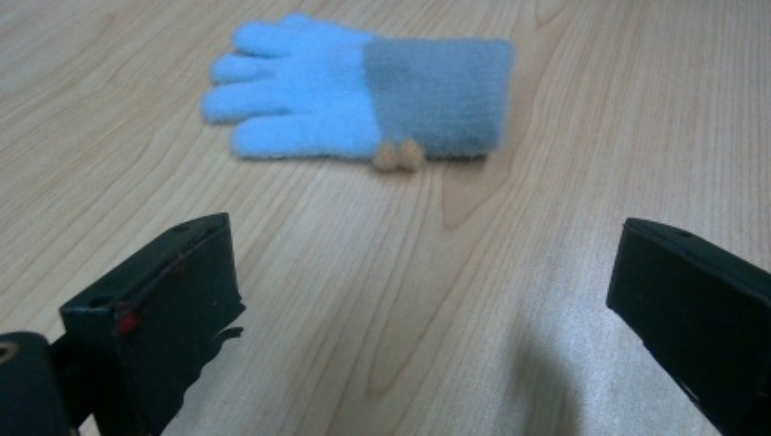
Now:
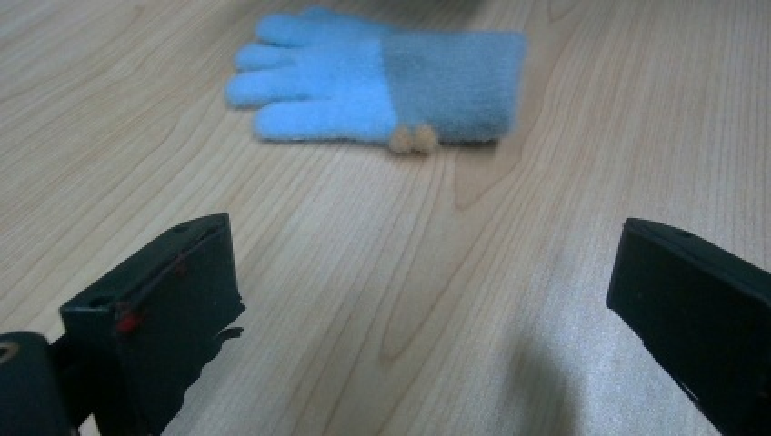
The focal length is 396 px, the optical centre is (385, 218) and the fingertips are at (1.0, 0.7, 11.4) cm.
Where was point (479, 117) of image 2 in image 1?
[466, 131]
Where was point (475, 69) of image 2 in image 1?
[461, 81]
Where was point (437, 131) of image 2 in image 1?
[423, 147]
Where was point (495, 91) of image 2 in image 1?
[482, 104]
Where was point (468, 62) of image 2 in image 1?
[454, 73]
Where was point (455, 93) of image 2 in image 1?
[441, 107]
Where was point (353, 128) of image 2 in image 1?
[336, 144]
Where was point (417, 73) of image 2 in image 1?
[401, 85]
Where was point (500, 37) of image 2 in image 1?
[487, 45]
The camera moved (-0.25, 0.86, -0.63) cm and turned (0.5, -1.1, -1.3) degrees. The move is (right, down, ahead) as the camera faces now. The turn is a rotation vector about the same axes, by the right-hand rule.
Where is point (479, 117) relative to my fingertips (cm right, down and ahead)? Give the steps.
In image 1: (466, 131)
Lens distortion: small
Without the rotation = (466, 131) rotated by (-0.5, 1.1, 1.3) degrees = (476, 136)
Parallax in y = 136 - 117 = 19 px
Pixels from centre = 136 - 218 = -82 px
Depth = (focal length * move down - pixels from centre * move ahead) / parallax = (396 * 0.86 - (-82) * (-0.63)) / 19 = (340.56 - 51.66) / 19 = 288.9 / 19 = 15.2 cm
Right of the camera = (x - centre x) * depth / focal length = (479 - 385) * 15.2 / 396 = 3.6 cm
Down from the camera = (y - centre y) * depth / focal length = (117 - 218) * 15.2 / 396 = -3.9 cm
Offset = (right, down, depth) - fingertips = (3.6, -3.9, 15.2) - (1.0, 0.7, 11.4) = (2.6, -4.6, 3.8) cm
Between the fingers? no
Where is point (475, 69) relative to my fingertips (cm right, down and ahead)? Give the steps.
In image 1: (461, 81)
Lens distortion: small
Without the rotation = (461, 81) rotated by (-0.5, 1.1, 1.3) degrees = (472, 86)
Parallax in y = 86 - 69 = 17 px
Pixels from centre = 86 - 218 = -132 px
Depth = (focal length * move down - pixels from centre * move ahead) / parallax = (396 * 0.86 - (-132) * (-0.63)) / 17 = (340.56 - 83.16) / 17 = 257.4 / 17 = 15.1 cm
Right of the camera = (x - centre x) * depth / focal length = (475 - 385) * 15.1 / 396 = 3.4 cm
Down from the camera = (y - centre y) * depth / focal length = (69 - 218) * 15.1 / 396 = -5.7 cm
Offset = (right, down, depth) - fingertips = (3.4, -5.7, 15.1) - (1.0, 0.7, 11.4) = (2.4, -6.4, 3.7) cm
Between the fingers? no
